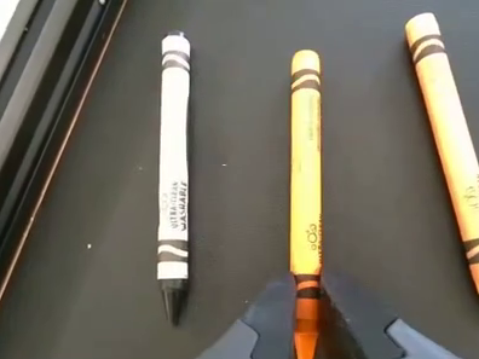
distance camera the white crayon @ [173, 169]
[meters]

I'd estimate 0.114m.

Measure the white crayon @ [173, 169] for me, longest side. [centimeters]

It measures roughly 9.0cm.

